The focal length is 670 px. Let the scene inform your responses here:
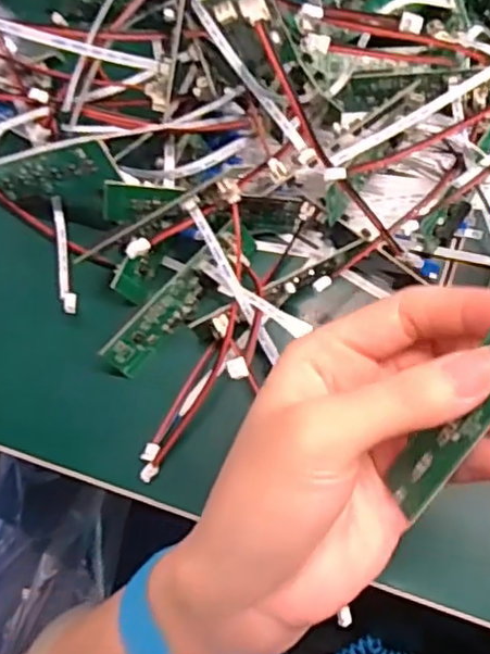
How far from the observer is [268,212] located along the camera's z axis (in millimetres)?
307

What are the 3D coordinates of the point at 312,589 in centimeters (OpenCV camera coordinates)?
(2.0, 7.5, 19.5)

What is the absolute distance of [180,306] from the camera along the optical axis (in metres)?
0.31

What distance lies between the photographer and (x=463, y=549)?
268 millimetres

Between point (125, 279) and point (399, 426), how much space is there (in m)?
0.17

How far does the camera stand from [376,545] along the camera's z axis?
7.92 inches

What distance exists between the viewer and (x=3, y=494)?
46.3 centimetres

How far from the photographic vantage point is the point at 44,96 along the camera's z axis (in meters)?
0.30

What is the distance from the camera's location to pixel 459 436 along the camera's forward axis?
180 millimetres

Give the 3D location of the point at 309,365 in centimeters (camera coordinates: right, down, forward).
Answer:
(2.0, 1.1, 20.2)

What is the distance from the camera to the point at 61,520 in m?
0.51

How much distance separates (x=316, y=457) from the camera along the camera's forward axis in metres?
0.17

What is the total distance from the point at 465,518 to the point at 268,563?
0.402 feet

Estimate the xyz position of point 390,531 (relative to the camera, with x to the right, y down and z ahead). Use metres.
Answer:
(0.045, 0.062, 0.203)
